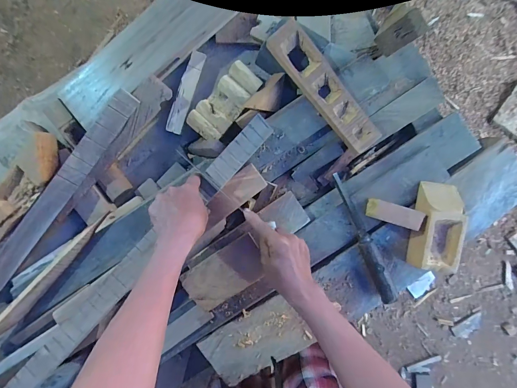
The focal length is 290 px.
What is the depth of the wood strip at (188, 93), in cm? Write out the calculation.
Edge pixels: (200, 51), (172, 133)
Physical span ≈ 16.3 cm
Span in the image = √((200 − 172)² + (133 − 51)²) = 87 px
Depth = focal length × physical span / span in the image = 290 × 16.3 / 87 = 54.3 cm
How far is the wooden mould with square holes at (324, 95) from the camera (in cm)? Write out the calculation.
Edge pixels: (278, 29), (369, 148)
Physical span ≈ 26.3 cm
Span in the image = √((369 − 278)² + (148 − 29)²) = 150 px
Depth = focal length × physical span / span in the image = 290 × 26.3 / 150 = 50.8 cm
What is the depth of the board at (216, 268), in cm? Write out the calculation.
Edge pixels: (188, 295), (259, 250)
Physical span ≈ 14.0 cm
Span in the image = √((259 − 188)² + (295 − 250)²) = 84 px
Depth = focal length × physical span / span in the image = 290 × 14.0 / 84 = 48.3 cm
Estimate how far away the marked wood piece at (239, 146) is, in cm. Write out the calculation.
Edge pixels: (266, 122), (212, 180)
Physical span ≈ 13.5 cm
Span in the image = √((266 − 212)² + (180 − 122)²) = 79 px
Depth = focal length × physical span / span in the image = 290 × 13.5 / 79 = 49.6 cm
